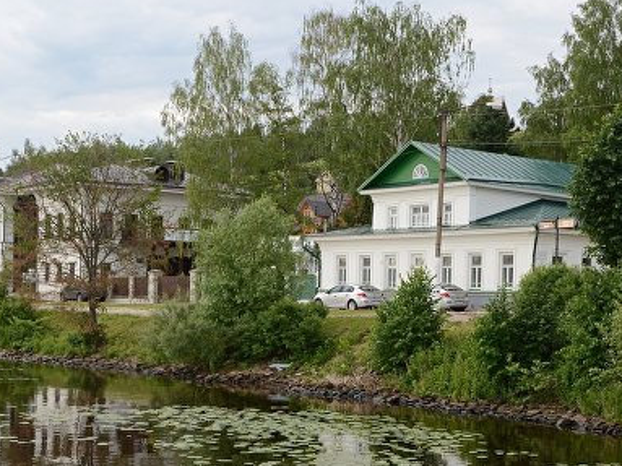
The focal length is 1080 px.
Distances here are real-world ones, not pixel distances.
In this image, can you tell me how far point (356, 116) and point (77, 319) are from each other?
19.3 m

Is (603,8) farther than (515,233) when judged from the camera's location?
Yes

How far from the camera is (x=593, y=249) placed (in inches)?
1535

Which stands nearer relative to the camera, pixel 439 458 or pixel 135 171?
pixel 439 458

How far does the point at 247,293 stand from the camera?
37.9m

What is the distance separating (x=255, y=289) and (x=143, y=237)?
1260 centimetres

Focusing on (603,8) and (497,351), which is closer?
(497,351)

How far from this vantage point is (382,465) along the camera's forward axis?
730 inches

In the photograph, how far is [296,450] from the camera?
20.2 m

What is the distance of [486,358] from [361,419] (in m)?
4.42

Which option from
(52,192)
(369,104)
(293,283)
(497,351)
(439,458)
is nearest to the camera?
(439,458)

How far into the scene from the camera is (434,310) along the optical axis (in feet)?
107

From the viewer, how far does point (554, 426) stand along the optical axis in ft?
83.1

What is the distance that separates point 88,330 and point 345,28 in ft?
74.1

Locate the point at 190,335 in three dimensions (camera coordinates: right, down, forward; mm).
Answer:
(-4046, 3502, 37190)

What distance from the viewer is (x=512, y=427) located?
25.0 metres

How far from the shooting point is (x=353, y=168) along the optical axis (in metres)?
58.9

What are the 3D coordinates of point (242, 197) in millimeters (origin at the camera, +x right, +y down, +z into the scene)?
(-3641, -1905, 60014)

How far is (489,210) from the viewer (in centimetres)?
4859

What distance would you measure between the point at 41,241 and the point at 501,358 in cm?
2678

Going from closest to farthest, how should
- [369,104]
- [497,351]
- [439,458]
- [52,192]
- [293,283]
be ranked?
[439,458]
[497,351]
[293,283]
[52,192]
[369,104]

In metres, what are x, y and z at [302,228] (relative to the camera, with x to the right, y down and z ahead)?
(-0.41, -0.25, 62.58)

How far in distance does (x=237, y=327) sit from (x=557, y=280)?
1230 cm
